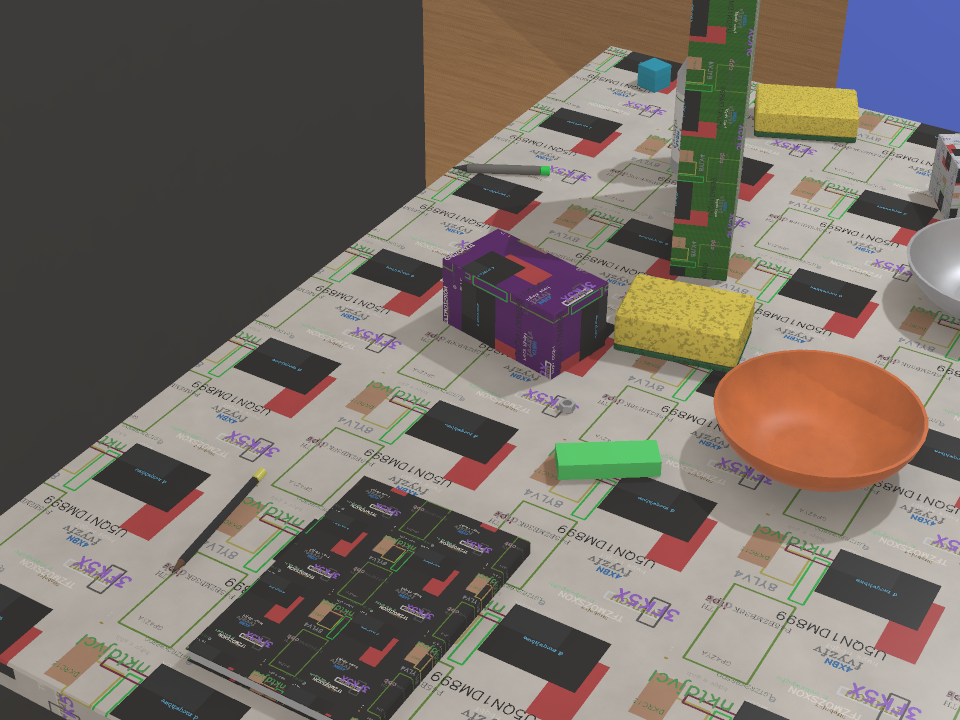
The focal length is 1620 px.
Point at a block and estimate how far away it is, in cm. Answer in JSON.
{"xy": [607, 459], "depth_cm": 133.7}
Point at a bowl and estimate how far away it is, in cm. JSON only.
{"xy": [819, 419], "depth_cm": 139.9}
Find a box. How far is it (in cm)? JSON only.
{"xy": [525, 302], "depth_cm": 143.2}
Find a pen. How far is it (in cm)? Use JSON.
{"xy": [504, 169], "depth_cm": 175.9}
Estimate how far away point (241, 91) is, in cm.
189.0
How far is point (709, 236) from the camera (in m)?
1.564
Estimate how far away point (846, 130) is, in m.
1.819
